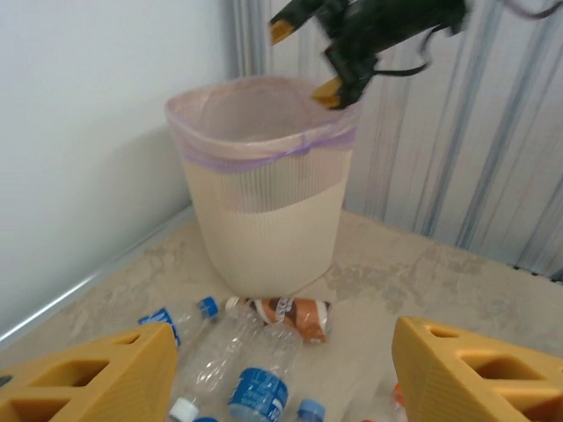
Q: Which one is closer up, the spot at pixel (282, 330) or the spot at pixel (255, 98)?
A: In the comparison between the spot at pixel (282, 330) and the spot at pixel (255, 98), the closer to the camera is the spot at pixel (282, 330).
Q: Give me the depth of the spot at pixel (508, 243). Use cm.
A: The distance from the camera to the spot at pixel (508, 243) is 68.2 cm.
Q: Is it the spot at pixel (201, 143) or the spot at pixel (128, 370) that's farther from the camera?
A: For the spot at pixel (201, 143) versus the spot at pixel (128, 370), the deeper object is the spot at pixel (201, 143).
Q: Quick one: depth of the spot at pixel (98, 331), in cm?
A: The distance between the lens and the spot at pixel (98, 331) is 54.2 cm.
Q: Give the depth of the spot at pixel (59, 43) relative to the camera. Use cm.
A: The camera is separated from the spot at pixel (59, 43) by 53.7 cm.
Q: What is the direct line distance between the spot at pixel (282, 330) and the spot at pixel (98, 331), in cm?
A: In the real scene, the spot at pixel (282, 330) and the spot at pixel (98, 331) are separated by 30.3 cm, point to point.
Q: What's the distance between the spot at pixel (201, 143) and the spot at pixel (59, 43), in cm?
A: As the crow flies, the spot at pixel (201, 143) to the spot at pixel (59, 43) is 34.2 cm.
